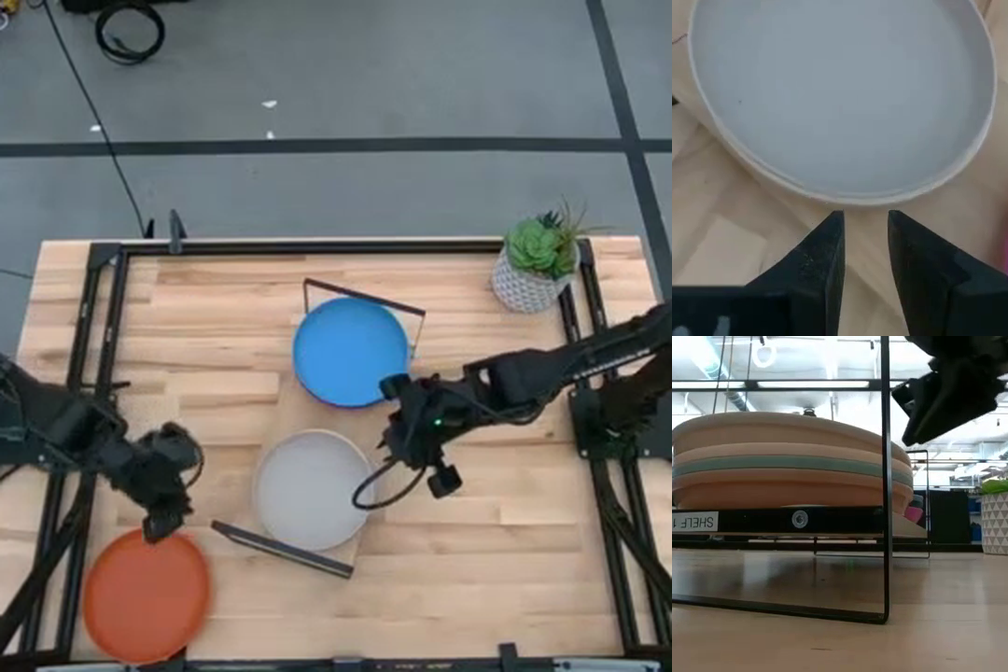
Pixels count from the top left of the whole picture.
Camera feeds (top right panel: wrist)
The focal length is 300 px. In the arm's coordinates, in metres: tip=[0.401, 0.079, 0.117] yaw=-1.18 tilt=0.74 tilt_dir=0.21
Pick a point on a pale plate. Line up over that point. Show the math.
Pale plate: at (843, 93)
Spot straight below the gripper: (830, 254)
Error right in the image ≈ -0.001 m
Error up in the image ≈ 0.095 m
Image right, in the arm's axes = (cos(yaw), sin(yaw)) = (cos(-1.18), sin(-1.18)) = (0.381, -0.925)
Image up, in the arm's axes = (-sin(yaw), cos(yaw)) = (0.925, 0.381)
Move = error right × image right + error up × image up = -0.001 × (0.381, -0.925) + 0.095 × (0.925, 0.381) = (0.087, 0.037) m
New position = tip + move = (0.401, 0.079) + (0.087, 0.037) = (0.488, 0.116) m
Distance to move = √(0.087² + 0.037²) = 0.095 m
Lined up before moving (within 0.02 m)? 0.095 ≥ 0.02, so no
